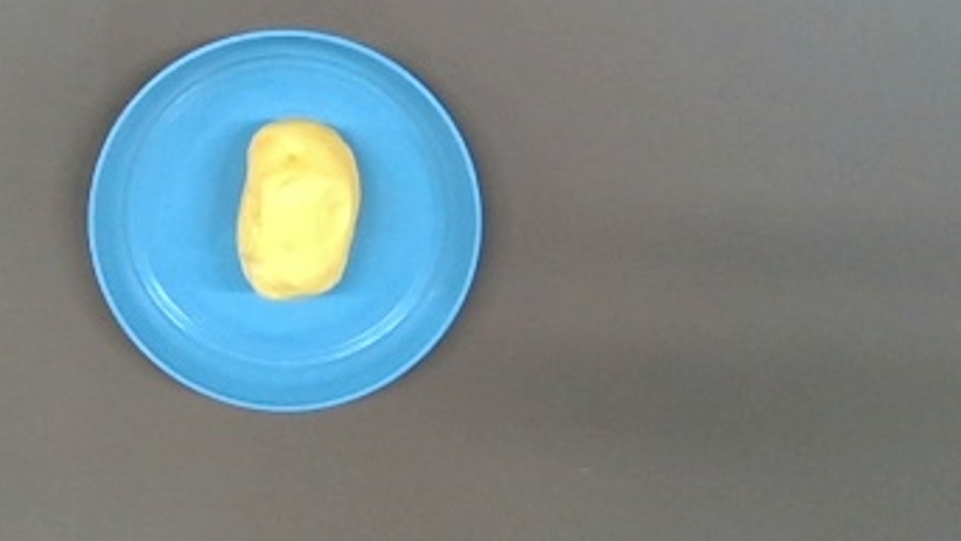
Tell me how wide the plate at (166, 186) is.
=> ~198 mm
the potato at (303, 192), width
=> ~56 mm
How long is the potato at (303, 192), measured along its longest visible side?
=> ~88 mm
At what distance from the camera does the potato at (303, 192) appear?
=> ~518 mm
